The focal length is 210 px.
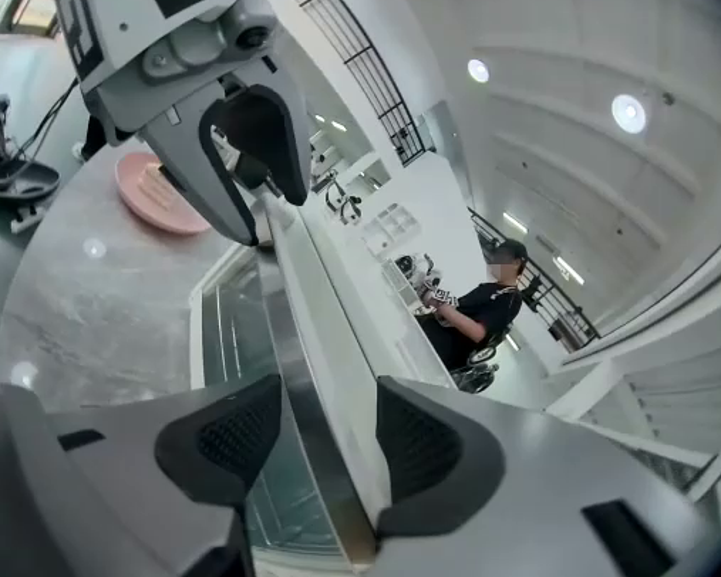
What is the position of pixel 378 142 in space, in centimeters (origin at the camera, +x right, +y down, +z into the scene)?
(54.1, -352.3, 458.6)

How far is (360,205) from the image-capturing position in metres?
5.245

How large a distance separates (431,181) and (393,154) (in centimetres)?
129.7

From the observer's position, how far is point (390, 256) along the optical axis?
168.55 inches

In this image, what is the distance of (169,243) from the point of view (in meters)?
0.301

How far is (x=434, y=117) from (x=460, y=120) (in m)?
0.712

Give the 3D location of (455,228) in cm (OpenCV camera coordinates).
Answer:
(185.8, -113.4, 394.4)

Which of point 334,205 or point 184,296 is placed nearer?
point 184,296

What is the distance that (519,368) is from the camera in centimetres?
436.0

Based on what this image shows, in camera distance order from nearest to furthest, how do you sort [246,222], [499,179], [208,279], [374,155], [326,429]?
[326,429] → [246,222] → [208,279] → [374,155] → [499,179]

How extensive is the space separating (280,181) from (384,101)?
19.215 feet

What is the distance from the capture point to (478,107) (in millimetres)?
4284

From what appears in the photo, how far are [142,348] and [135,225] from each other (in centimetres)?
22.8

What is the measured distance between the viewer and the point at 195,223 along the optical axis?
0.368m

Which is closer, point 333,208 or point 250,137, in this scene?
point 250,137

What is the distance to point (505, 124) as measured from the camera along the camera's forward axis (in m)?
4.230

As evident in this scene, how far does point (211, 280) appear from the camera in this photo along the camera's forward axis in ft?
0.848

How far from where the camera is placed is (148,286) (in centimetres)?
23.0

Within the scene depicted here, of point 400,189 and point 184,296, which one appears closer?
point 184,296

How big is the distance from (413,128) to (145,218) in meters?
6.372

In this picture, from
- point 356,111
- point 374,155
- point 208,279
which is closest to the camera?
point 208,279

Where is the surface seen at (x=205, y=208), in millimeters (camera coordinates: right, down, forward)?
(-86, -45, 96)
